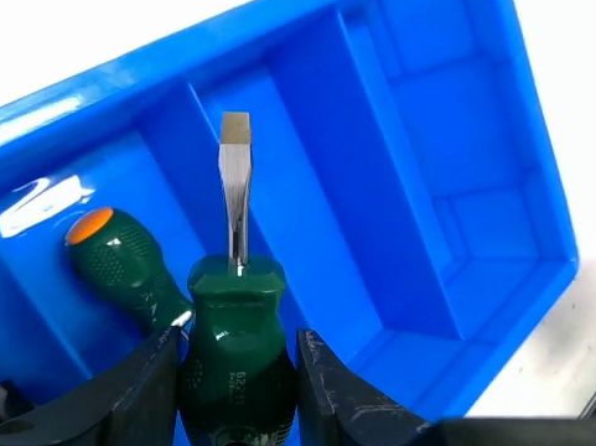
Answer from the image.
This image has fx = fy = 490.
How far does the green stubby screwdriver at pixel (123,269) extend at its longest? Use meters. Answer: 0.058 meters
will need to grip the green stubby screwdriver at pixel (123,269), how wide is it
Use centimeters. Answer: 3.1 centimeters
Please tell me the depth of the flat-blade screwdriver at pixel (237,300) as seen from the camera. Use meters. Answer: 0.124 meters
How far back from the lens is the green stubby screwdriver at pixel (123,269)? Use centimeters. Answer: 18.4 centimeters
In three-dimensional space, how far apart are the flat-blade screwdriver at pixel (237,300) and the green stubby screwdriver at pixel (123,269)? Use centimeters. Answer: 7.6 centimeters
